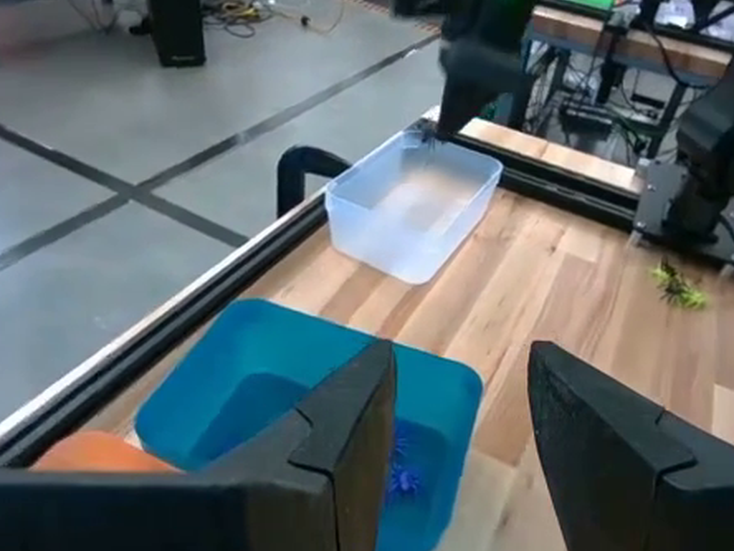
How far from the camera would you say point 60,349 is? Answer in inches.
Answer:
The camera is 60.2in from point 60,349.
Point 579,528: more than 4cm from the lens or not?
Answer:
Yes
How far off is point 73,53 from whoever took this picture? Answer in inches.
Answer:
That's 126.2in.
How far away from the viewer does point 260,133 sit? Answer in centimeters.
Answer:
It's roughly 267.2cm from the lens.
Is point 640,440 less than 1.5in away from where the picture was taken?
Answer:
No
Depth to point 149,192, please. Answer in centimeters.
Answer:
218.5cm, roughly.
